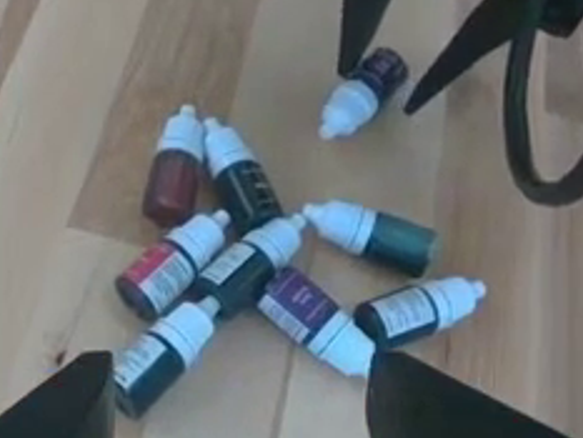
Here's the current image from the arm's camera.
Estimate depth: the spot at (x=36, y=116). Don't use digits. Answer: Twelve inches.
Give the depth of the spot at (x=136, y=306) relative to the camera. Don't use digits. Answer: Eleven inches.
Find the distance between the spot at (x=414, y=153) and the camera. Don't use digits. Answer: Thirteen inches.
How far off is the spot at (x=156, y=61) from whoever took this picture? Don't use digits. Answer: Thirteen inches.
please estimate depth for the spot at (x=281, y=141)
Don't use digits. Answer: Thirteen inches.
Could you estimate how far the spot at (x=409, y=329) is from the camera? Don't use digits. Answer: Eleven inches.
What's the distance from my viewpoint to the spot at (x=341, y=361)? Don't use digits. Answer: Eleven inches.
